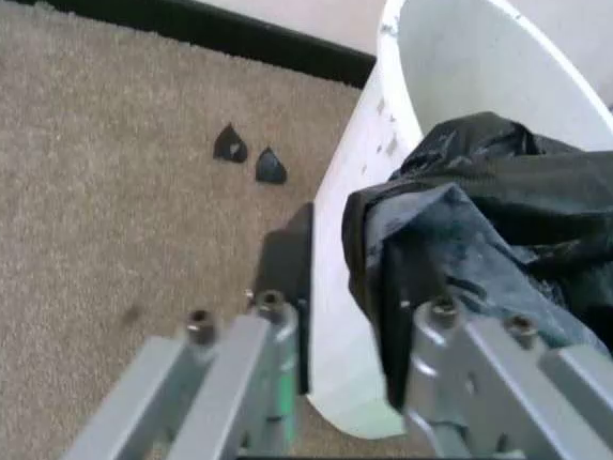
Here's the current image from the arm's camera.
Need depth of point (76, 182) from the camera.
36.7 cm.

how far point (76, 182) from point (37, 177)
3.3 cm.

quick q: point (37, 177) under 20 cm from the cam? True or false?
False.

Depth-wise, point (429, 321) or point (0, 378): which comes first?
Point (429, 321).

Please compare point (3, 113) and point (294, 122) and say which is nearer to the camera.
Point (3, 113).

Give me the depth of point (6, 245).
32.1 cm.

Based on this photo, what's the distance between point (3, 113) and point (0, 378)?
20.6 cm.

